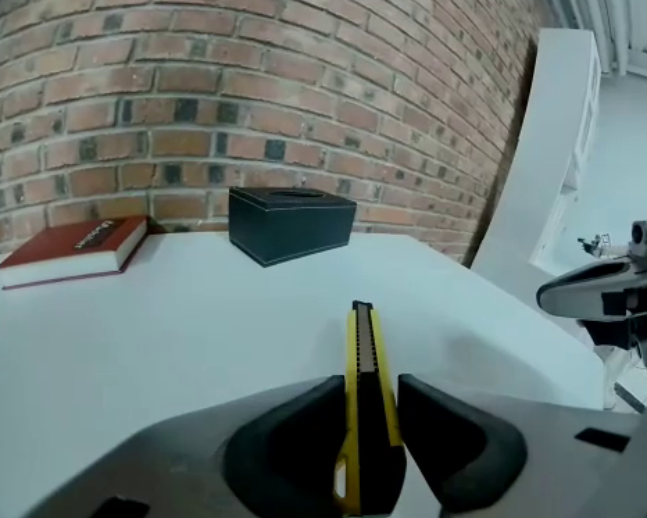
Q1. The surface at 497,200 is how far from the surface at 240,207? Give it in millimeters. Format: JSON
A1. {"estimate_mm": 1141}

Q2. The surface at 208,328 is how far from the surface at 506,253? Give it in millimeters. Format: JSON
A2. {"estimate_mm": 1018}

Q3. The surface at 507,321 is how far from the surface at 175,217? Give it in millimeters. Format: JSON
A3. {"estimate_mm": 625}

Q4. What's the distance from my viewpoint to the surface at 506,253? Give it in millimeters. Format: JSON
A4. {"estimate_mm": 687}

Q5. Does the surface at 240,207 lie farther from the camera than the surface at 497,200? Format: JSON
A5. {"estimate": false}

